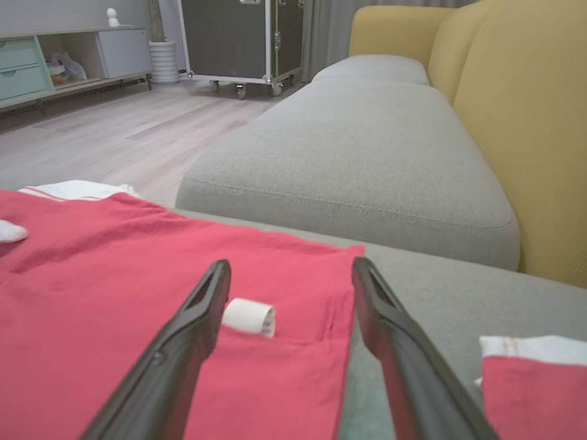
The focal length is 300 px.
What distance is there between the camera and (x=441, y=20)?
6.718 feet

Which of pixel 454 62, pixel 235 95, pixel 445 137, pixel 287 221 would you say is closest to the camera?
pixel 287 221

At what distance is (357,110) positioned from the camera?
2.416ft

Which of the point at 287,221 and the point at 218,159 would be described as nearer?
the point at 287,221

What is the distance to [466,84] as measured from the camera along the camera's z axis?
1076mm

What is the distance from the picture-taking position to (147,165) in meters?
1.339

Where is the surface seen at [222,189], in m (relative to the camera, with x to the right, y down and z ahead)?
(-0.112, -0.048, 0.478)

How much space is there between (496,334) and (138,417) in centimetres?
23.0

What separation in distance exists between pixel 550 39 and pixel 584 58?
0.152 m

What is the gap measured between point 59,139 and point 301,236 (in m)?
1.897

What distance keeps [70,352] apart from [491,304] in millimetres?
290

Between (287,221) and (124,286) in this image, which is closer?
(124,286)

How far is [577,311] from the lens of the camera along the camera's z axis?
0.240 m

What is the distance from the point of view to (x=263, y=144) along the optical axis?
0.556 m

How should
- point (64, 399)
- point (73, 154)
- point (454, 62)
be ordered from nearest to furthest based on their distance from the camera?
point (64, 399), point (454, 62), point (73, 154)

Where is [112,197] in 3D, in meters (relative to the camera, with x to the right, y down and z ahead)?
(-0.193, -0.024, 0.318)

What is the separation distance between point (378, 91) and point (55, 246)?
0.954 meters

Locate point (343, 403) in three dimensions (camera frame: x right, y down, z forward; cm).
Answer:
(2.6, 9.6, 15.0)

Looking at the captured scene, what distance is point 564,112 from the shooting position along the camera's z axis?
428 millimetres

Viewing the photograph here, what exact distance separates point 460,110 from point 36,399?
1.233 m

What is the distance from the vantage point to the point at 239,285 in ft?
0.736

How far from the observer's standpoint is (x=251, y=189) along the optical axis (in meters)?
0.467

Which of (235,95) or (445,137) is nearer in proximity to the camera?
(445,137)
